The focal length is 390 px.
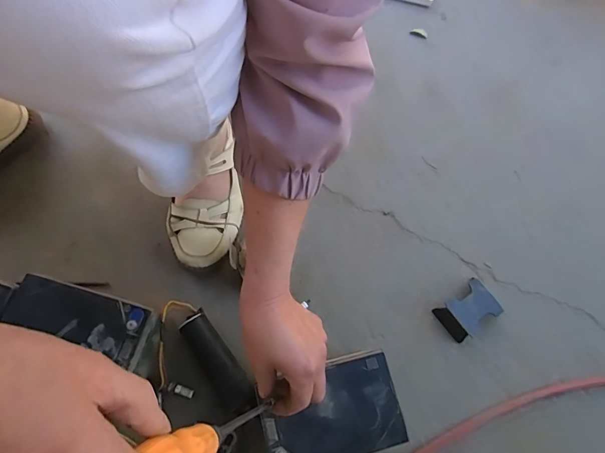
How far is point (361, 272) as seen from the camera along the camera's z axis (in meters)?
0.57

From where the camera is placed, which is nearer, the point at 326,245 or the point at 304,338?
the point at 304,338

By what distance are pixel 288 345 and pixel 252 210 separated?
129 millimetres

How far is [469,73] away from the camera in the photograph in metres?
0.70

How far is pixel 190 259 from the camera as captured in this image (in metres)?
0.52

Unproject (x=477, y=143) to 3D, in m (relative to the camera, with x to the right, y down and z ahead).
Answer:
(0.292, -0.138, 0.648)

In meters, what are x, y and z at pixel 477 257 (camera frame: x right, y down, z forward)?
(0.263, 0.046, 0.585)

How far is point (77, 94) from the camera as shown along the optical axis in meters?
0.15

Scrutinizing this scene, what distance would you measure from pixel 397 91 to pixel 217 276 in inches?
16.84

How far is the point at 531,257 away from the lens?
0.59m

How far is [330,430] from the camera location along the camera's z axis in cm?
40.6

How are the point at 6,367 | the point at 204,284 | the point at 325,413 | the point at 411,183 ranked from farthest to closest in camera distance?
1. the point at 411,183
2. the point at 204,284
3. the point at 325,413
4. the point at 6,367

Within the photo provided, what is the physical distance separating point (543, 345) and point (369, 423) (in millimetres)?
299

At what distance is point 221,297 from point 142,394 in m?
0.33

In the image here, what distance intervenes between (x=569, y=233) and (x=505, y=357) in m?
0.23

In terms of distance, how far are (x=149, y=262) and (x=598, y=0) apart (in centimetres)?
97.9

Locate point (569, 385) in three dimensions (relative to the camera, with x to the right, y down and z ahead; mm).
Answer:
(363, 216, 528)

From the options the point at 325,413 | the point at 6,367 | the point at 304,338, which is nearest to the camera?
the point at 6,367

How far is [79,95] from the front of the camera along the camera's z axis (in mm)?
148

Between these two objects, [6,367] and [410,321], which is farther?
[410,321]

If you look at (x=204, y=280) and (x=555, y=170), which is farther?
(x=555, y=170)

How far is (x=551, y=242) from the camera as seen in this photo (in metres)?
0.60

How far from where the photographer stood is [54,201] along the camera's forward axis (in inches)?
22.10
